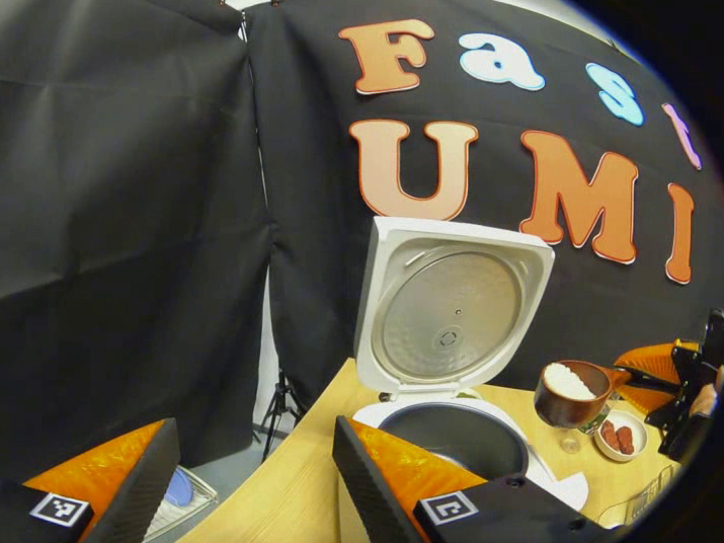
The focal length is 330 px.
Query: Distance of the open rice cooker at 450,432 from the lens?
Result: approximately 40.9cm
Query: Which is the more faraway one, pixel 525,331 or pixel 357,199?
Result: pixel 357,199
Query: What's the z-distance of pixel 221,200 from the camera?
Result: approximately 75.9cm
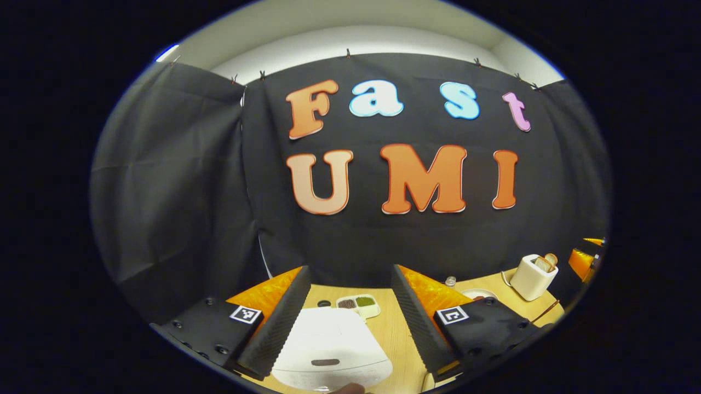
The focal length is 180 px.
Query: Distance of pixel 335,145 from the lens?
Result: approximately 70.5cm
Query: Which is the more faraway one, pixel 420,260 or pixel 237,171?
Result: pixel 237,171
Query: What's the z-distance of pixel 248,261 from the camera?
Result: approximately 80.9cm
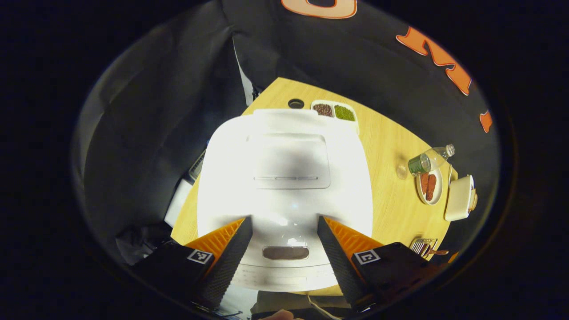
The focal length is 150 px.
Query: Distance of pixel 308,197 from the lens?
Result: approximately 16.4cm
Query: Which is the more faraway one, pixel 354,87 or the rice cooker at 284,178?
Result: pixel 354,87
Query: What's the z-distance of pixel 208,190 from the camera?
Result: approximately 16.4cm
